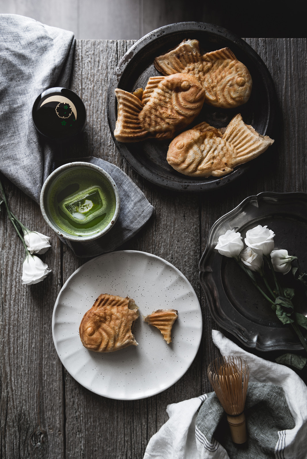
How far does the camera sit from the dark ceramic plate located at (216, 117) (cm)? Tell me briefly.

Estimated at 58.2 cm.

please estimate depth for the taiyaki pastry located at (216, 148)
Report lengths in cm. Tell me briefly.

56.8 cm from the camera.

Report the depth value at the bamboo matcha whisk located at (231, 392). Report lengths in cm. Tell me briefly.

55.4 cm.

